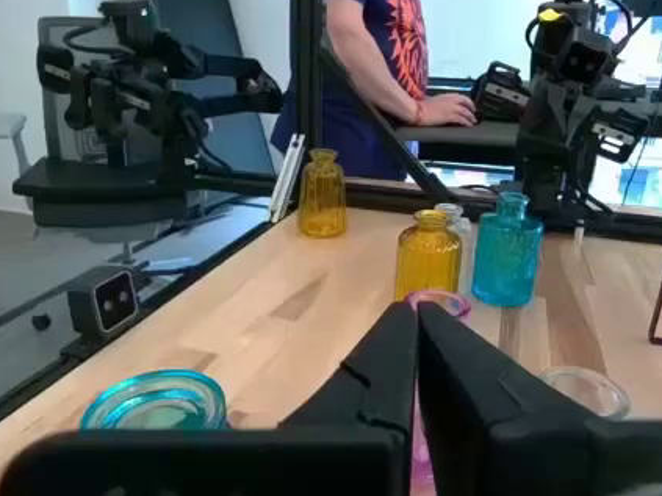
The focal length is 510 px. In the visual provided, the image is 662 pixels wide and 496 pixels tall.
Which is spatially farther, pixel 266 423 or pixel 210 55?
pixel 210 55

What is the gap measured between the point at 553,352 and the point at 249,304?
287 millimetres

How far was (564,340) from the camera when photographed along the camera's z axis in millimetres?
449

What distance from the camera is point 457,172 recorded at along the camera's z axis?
1100 mm

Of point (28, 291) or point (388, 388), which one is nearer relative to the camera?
point (388, 388)

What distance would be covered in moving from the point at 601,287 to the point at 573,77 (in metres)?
0.237

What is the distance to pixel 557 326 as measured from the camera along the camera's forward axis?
473 millimetres

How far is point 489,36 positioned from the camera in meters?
2.988

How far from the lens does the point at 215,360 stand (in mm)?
425

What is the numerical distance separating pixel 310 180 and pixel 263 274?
6.17 inches

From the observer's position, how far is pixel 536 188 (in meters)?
0.697

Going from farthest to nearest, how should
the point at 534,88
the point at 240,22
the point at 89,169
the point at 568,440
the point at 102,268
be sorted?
the point at 240,22
the point at 89,169
the point at 534,88
the point at 102,268
the point at 568,440

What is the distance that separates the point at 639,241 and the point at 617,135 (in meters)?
0.215

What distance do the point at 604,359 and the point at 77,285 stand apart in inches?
17.53

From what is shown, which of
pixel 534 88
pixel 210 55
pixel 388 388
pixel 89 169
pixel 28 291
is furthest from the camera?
pixel 28 291

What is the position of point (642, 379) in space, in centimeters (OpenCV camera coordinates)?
(25.2, 10.7, 39.5)

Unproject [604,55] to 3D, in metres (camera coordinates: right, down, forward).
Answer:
(0.290, -0.204, 0.510)

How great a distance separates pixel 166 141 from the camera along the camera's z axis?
0.880m

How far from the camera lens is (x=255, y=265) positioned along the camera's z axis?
0.600 meters

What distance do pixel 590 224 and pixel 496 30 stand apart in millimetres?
2675

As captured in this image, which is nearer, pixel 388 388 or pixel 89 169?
pixel 388 388

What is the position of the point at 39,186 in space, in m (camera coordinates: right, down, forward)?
(-0.910, -0.193, 1.649)

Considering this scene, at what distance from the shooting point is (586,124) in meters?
0.526
